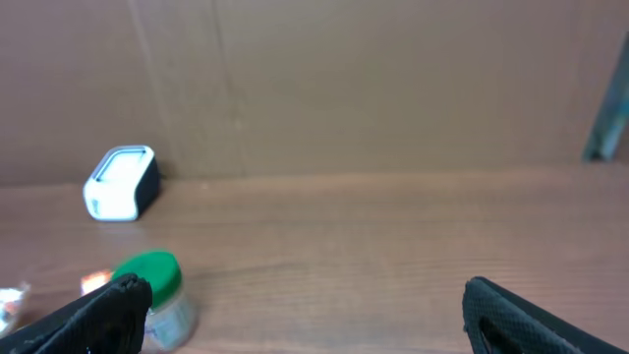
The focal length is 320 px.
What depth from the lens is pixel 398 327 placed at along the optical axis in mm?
329

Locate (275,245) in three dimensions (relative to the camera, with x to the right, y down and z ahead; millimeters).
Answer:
(-52, 101, 463)

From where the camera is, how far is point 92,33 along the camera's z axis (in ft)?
1.813

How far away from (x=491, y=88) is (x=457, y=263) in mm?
329

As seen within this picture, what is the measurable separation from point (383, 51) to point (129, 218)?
51.8 centimetres

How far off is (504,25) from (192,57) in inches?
20.62

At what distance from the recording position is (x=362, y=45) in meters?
0.533

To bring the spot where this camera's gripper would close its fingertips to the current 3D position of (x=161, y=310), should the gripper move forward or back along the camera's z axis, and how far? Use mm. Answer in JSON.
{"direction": "forward", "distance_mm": 206}

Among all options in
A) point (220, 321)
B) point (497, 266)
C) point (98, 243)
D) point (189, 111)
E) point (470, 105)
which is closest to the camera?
point (220, 321)

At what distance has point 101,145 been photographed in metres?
0.657

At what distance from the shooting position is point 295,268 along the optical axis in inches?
16.42

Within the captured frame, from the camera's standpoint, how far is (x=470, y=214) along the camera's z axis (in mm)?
488

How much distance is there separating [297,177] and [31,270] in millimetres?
437

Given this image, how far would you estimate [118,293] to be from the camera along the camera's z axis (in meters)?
0.078

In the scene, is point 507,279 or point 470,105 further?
point 470,105

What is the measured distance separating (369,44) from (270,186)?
1.012ft

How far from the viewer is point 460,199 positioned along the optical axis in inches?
20.81

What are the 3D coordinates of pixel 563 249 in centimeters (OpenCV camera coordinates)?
(32.6, 9.5, 40.8)

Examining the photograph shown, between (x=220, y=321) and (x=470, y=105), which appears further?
(x=470, y=105)

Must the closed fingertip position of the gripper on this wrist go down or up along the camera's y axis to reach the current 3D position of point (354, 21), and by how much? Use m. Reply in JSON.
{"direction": "up", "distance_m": 0.286}

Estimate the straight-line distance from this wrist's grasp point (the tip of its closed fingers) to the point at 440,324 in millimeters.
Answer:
296

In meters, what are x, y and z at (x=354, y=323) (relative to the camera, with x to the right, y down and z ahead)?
(0.045, 0.157, 0.339)

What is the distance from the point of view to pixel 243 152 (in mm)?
643

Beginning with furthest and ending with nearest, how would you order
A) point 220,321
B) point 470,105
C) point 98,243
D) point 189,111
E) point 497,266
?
point 189,111, point 470,105, point 98,243, point 497,266, point 220,321

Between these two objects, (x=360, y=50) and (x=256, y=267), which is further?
(x=360, y=50)

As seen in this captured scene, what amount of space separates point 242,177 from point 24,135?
0.470 meters

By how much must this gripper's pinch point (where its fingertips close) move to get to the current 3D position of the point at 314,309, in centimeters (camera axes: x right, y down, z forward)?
(0.4, 11.6, 26.3)
